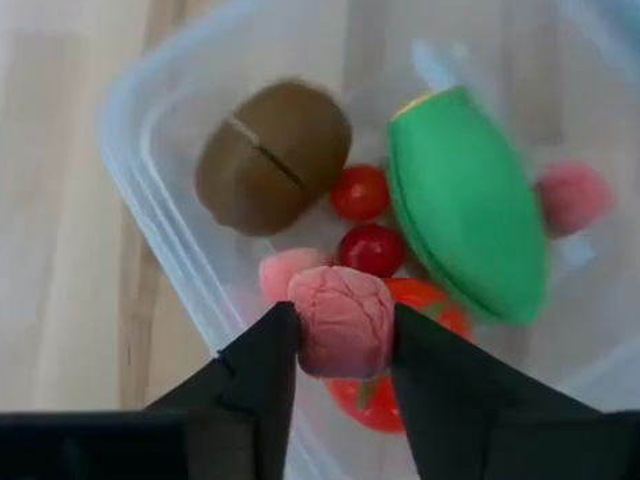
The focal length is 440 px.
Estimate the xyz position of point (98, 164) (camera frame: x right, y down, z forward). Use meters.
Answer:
(-0.107, -0.037, 0.210)

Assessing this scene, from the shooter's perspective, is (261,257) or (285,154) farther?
(261,257)

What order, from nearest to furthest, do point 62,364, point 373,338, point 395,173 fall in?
point 373,338
point 395,173
point 62,364

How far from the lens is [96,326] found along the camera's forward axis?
0.20m

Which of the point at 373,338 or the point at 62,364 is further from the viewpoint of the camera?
the point at 62,364

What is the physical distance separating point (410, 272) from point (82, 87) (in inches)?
7.22

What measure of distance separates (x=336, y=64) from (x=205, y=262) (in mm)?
112

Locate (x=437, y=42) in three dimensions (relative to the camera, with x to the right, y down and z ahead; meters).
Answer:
(0.055, -0.094, 0.213)

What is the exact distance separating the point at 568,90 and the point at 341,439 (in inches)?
7.29

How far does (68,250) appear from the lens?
8.00 inches

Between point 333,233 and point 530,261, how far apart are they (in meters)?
0.08

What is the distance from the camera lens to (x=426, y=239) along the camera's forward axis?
0.488 feet

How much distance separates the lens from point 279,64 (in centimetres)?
21.5

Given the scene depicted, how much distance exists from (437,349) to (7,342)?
206 millimetres

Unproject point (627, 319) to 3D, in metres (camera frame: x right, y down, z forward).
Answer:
(0.127, 0.033, 0.186)

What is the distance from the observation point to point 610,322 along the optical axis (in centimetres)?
18.6

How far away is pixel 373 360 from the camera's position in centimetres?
9.6

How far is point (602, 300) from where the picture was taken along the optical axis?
0.617 feet

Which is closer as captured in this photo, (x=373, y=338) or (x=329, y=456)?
(x=373, y=338)

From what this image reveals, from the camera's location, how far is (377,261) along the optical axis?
168 mm

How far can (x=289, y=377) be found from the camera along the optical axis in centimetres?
8.5

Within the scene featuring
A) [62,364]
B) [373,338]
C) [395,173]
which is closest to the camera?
[373,338]
